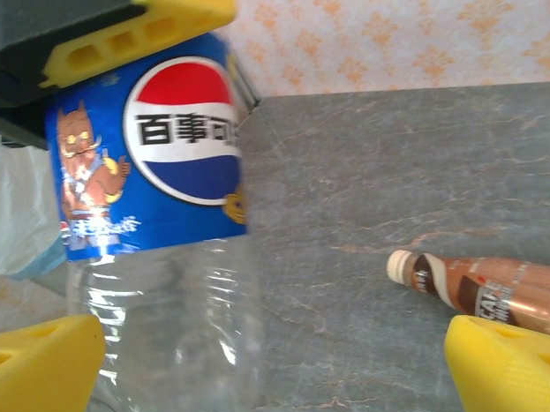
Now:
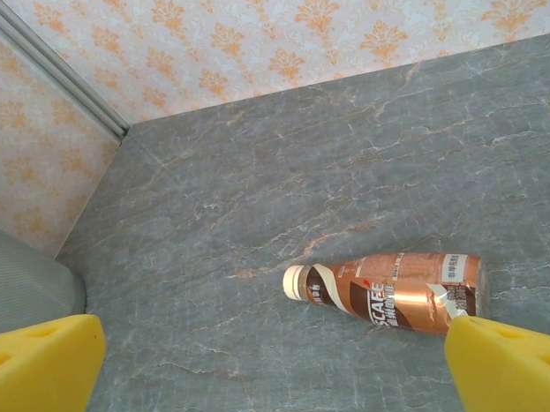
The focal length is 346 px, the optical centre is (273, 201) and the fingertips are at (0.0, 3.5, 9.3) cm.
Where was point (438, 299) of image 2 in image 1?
out of view
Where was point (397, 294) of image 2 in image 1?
[513, 300]
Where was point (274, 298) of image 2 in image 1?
[372, 276]
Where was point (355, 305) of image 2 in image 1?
[462, 299]
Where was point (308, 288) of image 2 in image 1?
[414, 272]
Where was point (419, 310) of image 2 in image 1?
[535, 323]
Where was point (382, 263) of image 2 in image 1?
[503, 265]
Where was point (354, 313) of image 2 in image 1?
[458, 307]
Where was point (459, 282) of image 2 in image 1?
out of view
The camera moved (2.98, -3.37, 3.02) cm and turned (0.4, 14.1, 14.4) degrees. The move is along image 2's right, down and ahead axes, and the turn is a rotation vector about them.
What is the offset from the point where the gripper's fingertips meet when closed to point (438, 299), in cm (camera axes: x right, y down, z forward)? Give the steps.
Same point in image 1: out of view, so can't triangulate
Estimated depth ~ 23.1 cm
Right of the camera = (x - centre x) * depth / focal length = (438 - 273) * 23.1 / 346 = 11.0 cm
Down from the camera = (y - centre y) * depth / focal length = (299 - 201) * 23.1 / 346 = 6.5 cm
From the fingertips = (right, down, depth) - fingertips = (11.0, 6.5, 23.1) - (0.0, 3.5, 9.3) = (11.0, 3.0, 13.8) cm
Would closing now pinch that exact spot? no
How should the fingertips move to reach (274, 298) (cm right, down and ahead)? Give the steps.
Same point in image 1: (372, 276)
Lens distortion: small
Without the rotation = (372, 276) rotated by (-0.4, -14.1, -14.4) degrees = (300, 260)
Parallax in y = 260 - 298 = -38 px
Pixels from centre = 260 - 201 = 59 px
Depth = (focal length * move down - pixels from centre * move ahead) / parallax = (346 * (-3.37) - 59 * 3.02) / (-38) = (-1166.02 - 178.18) / (-38) = -1344.2 / (-38) = 35.4 cm
Right of the camera = (x - centre x) * depth / focal length = (274 - 273) * 35.4 / 346 = 0.1 cm
Down from the camera = (y - centre y) * depth / focal length = (298 - 201) * 35.4 / 346 = 9.9 cm
From the fingertips = (right, down, depth) - fingertips = (0.1, 9.9, 35.4) - (0.0, 3.5, 9.3) = (0.1, 6.4, 26.1) cm
Would closing now pinch that exact spot? no
